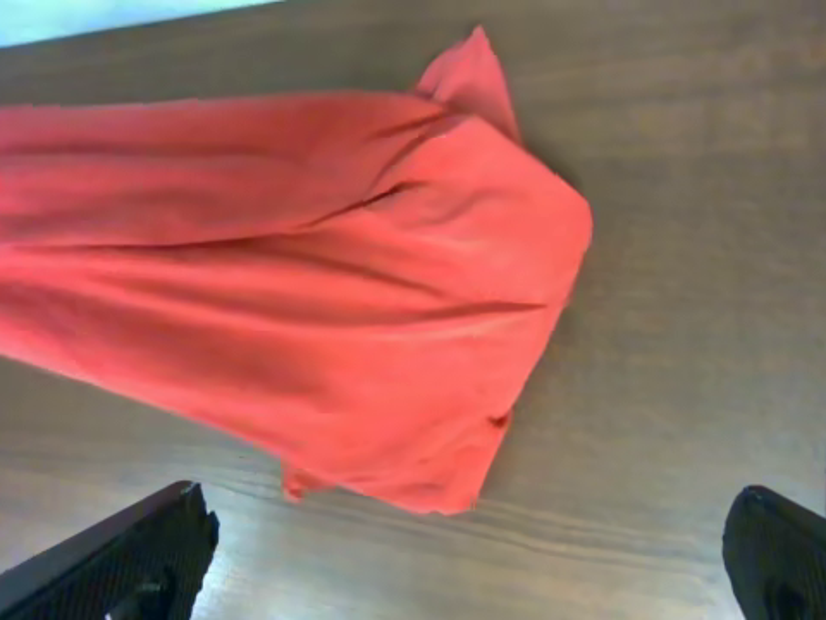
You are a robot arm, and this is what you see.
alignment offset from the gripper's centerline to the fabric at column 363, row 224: 0.073 meters left, then 0.034 meters down
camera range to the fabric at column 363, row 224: 0.378 meters
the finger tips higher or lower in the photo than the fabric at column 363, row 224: lower
